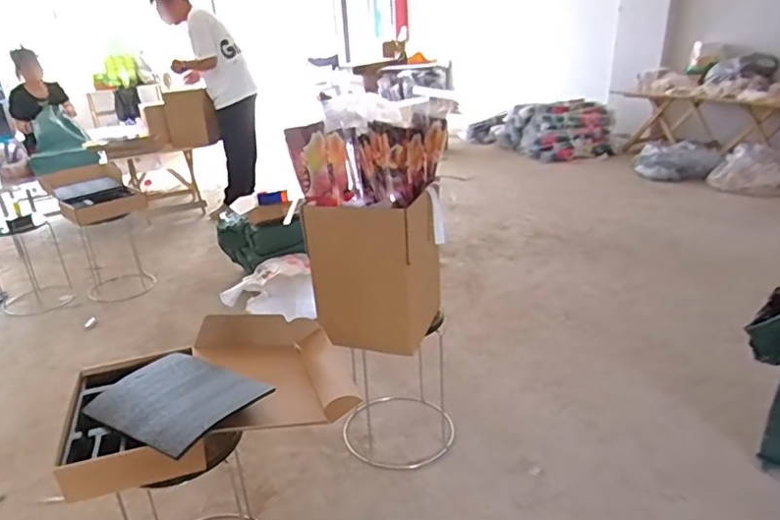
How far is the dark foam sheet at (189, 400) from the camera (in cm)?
115.5
